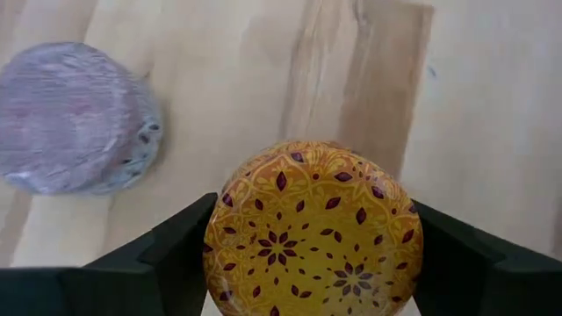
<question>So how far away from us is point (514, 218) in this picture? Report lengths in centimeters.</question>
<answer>12.7 cm</answer>
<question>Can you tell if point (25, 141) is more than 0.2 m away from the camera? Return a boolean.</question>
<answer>false</answer>
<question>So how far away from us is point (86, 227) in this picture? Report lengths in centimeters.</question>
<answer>14.5 cm</answer>
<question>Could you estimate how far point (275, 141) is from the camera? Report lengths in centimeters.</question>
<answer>14.2 cm</answer>
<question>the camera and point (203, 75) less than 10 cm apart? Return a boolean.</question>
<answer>false</answer>
